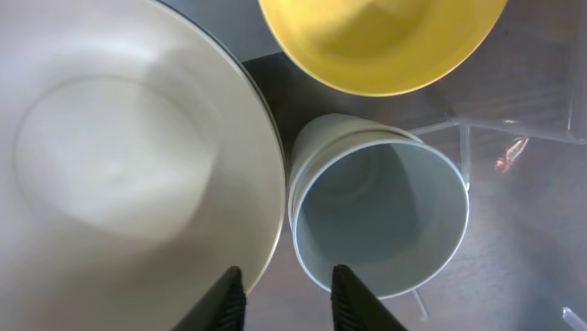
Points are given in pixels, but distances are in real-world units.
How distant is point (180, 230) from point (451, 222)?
169 mm

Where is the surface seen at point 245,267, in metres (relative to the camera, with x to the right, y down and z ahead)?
(-0.029, 0.062, 0.194)

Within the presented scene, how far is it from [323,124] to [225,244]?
0.101 metres

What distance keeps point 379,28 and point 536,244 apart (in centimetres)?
24.6

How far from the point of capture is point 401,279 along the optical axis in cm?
15.0

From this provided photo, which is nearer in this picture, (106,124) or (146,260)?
(106,124)

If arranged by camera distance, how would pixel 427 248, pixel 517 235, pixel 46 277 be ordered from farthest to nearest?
pixel 517 235 > pixel 46 277 > pixel 427 248

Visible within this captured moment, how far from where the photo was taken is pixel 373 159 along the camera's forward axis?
23.2 centimetres

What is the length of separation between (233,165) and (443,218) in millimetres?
123

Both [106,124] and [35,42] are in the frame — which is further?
[106,124]

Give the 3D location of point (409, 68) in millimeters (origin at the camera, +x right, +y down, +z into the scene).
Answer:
(63, -53, 175)

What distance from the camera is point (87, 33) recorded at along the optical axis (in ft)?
0.535

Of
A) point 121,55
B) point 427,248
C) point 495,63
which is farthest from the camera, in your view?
point 495,63

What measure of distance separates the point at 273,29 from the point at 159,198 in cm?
13.3

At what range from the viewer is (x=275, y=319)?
28.5 centimetres

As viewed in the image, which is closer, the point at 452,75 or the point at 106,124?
the point at 106,124

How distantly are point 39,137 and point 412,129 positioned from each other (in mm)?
249

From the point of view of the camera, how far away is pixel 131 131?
0.649ft

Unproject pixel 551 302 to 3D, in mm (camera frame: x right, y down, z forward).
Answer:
(254, 135, 311)

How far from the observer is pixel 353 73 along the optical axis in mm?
185

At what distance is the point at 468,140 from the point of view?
247mm

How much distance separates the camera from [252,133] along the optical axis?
177mm

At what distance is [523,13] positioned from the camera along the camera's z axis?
0.221m
